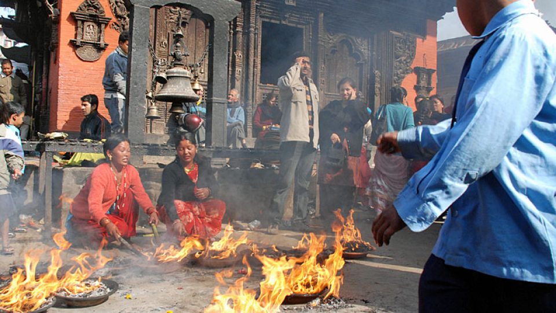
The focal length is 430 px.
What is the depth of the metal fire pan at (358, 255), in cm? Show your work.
Opposite edges: (342, 253), (369, 253)
Actual size ≈ 28.9 cm
Size in pixels = 369 − 342 = 27 px
Depth = focal length × actual size ÷ size in pixels = 430 × 28.9 ÷ 27 = 460.3 cm
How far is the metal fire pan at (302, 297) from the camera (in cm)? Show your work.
Opposite edges: (284, 299), (326, 292)
Actual size ≈ 31.2 cm
Size in pixels = √((326 − 284)² + (299 − 292)²) = 43 px
Depth = focal length × actual size ÷ size in pixels = 430 × 31.2 ÷ 43 = 312.0 cm
